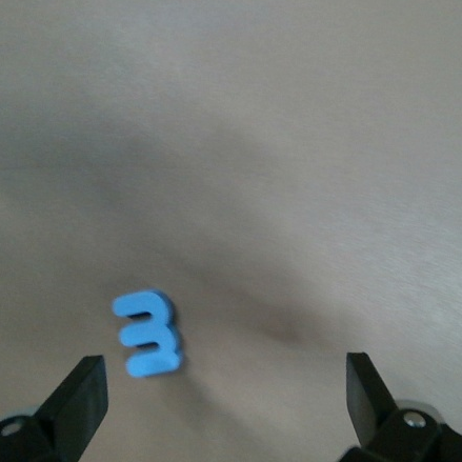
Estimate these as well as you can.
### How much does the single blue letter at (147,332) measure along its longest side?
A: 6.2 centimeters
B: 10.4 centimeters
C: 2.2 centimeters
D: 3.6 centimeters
D

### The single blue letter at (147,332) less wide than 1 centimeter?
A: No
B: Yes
A

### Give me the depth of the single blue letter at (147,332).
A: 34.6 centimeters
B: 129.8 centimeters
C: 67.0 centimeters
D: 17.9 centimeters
D

